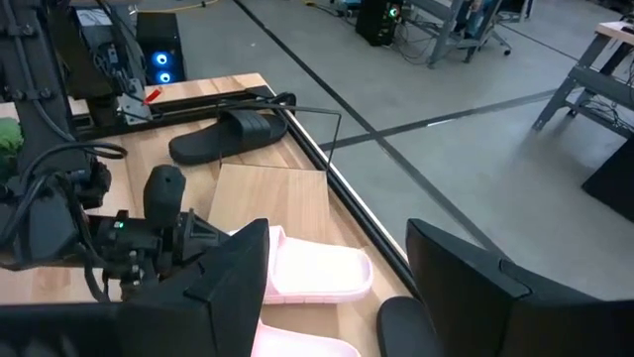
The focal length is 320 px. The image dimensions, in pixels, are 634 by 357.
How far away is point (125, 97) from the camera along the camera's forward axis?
69.1 centimetres

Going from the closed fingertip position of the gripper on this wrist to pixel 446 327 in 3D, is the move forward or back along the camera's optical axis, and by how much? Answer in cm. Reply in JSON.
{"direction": "back", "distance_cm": 2.7}

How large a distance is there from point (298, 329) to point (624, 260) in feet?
7.493

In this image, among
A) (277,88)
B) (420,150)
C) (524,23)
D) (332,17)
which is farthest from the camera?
(524,23)

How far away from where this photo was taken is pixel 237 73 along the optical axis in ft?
9.121

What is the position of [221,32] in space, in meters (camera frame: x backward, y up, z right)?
(-3.398, 1.523, -0.984)

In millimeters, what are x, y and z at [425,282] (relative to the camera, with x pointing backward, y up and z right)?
(-92, -30, 32)

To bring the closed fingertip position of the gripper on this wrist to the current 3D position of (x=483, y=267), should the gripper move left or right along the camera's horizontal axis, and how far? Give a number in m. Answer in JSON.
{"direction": "right", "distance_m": 0.026}

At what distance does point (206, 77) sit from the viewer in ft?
8.731

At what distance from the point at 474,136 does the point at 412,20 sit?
169.6 centimetres

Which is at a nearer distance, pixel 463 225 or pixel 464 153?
pixel 463 225

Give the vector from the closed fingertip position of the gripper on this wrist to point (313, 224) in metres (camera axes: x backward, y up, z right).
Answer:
(-0.420, -0.060, -0.012)

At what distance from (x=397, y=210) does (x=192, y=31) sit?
2.859 meters

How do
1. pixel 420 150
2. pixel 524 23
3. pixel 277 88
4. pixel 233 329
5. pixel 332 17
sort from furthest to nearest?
1. pixel 524 23
2. pixel 332 17
3. pixel 277 88
4. pixel 420 150
5. pixel 233 329

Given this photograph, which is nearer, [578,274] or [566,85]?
[578,274]

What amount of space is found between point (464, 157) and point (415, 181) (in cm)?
54.5

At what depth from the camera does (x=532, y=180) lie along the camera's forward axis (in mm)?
2238

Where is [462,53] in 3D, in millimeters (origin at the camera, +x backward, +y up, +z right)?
(-3841, 1476, 1766)

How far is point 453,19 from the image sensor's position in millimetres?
3168

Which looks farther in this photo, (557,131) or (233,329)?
(557,131)

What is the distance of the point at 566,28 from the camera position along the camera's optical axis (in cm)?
477.6

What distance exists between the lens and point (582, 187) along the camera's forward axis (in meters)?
2.217

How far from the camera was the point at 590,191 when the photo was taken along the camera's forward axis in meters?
2.181

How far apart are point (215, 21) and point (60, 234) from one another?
3906mm

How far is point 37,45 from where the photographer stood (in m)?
0.324

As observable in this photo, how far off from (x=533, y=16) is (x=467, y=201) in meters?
4.682

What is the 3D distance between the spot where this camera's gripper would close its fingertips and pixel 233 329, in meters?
0.050
